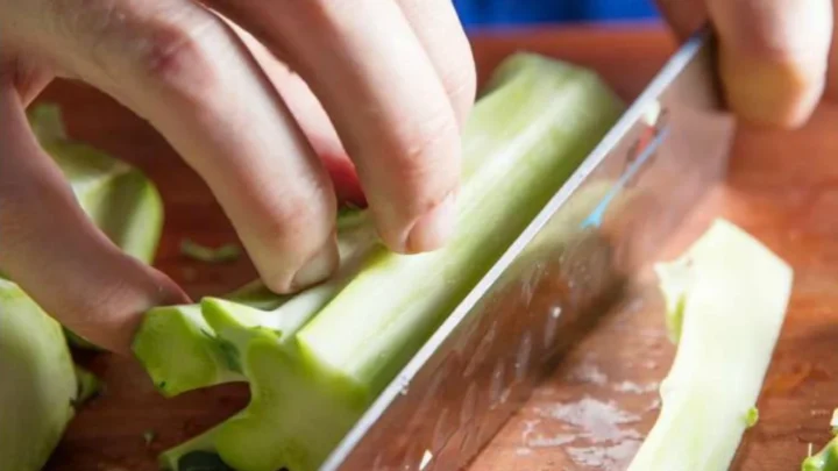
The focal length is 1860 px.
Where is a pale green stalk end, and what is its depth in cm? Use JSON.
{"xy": [183, 351], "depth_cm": 33.7}
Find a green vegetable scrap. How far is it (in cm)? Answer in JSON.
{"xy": [104, 192], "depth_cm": 40.7}
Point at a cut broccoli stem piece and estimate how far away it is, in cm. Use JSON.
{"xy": [487, 207], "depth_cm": 37.0}
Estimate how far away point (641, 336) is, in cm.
38.7
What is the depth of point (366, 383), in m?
0.332
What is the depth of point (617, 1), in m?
0.511
